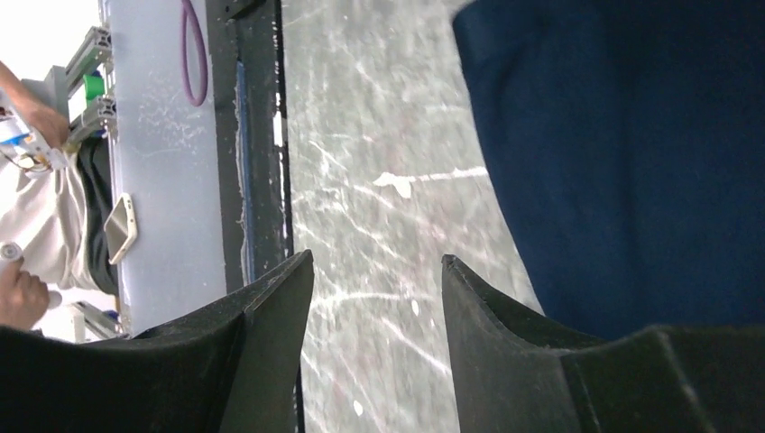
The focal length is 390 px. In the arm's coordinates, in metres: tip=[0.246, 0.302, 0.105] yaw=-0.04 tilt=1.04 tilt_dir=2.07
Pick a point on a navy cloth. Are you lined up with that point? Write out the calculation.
Navy cloth: pixel (617, 85)
Going straight down, the gripper lands at: (491, 243)
Gap right in the image ≈ 0.065 m
Gap up in the image ≈ 0.072 m
Image right, in the arm's axes = (cos(yaw), sin(yaw)) = (cos(-0.04), sin(-0.04)) = (0.999, -0.040)
Image up, in the arm's axes = (-sin(yaw), cos(yaw)) = (0.040, 0.999)
Move = gap right × image right + gap up × image up = 0.065 × (0.999, -0.040) + 0.072 × (0.040, 0.999) = (0.068, 0.069) m
Goal = tip + move = (0.246, 0.302) + (0.068, 0.069) = (0.314, 0.371) m
Distance to move = √(0.068² + 0.069²) = 0.097 m
Lined up (within 0.02 m)? 0.097 ≥ 0.02, so no
